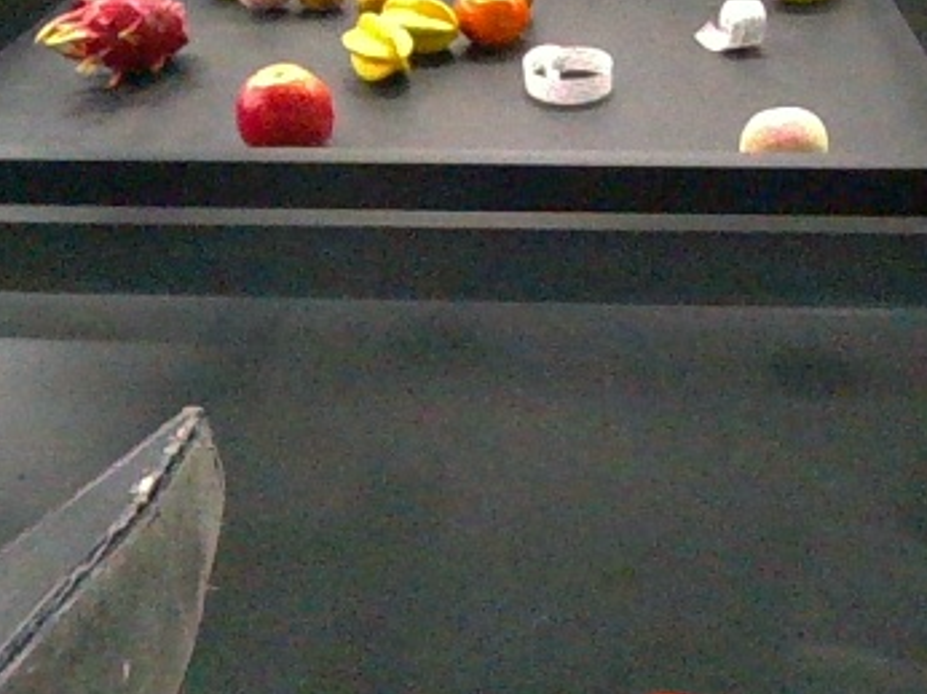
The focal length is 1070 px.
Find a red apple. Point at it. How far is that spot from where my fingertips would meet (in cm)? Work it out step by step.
Where the fingertips would meet: pixel (632, 435), depth ~ 10.0 cm
Red apple: pixel (288, 100), depth ~ 101.1 cm
Forward = object depth - fingertip depth = 101.1 - 10.0 = 91.1 cm
Right of the fingertips ~ -25.4 cm
Down from the fingertips ~ -11.2 cm
Straight-line distance = sqrt(forward**2 + right**2 + down**2) = sqrt(91.1**2 + (-25.4)**2 + (-11.2)**2) = 95.2 cm
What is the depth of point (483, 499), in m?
0.657
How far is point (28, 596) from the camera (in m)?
0.074
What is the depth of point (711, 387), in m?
0.737
